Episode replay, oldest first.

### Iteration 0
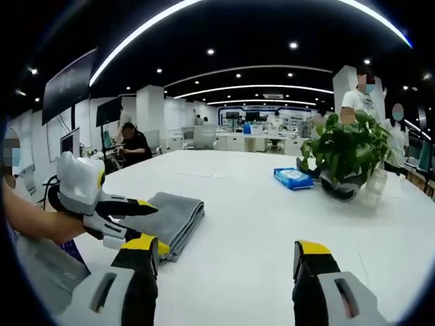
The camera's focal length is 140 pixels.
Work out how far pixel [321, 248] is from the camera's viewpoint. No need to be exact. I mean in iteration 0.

8 centimetres.

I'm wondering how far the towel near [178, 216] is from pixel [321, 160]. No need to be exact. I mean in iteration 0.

48 centimetres.


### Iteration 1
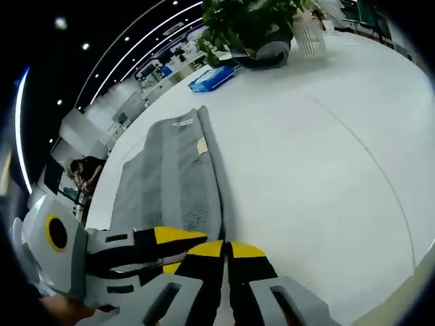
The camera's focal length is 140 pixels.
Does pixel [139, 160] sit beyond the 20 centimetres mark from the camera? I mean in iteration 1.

Yes.

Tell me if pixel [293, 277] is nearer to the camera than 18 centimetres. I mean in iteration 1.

Yes.

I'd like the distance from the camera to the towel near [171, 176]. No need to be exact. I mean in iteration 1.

24 centimetres.

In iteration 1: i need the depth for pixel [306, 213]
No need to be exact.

11 centimetres.

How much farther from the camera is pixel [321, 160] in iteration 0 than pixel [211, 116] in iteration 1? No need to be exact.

13 centimetres.

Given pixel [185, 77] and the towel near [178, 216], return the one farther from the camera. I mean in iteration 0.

Pixel [185, 77].

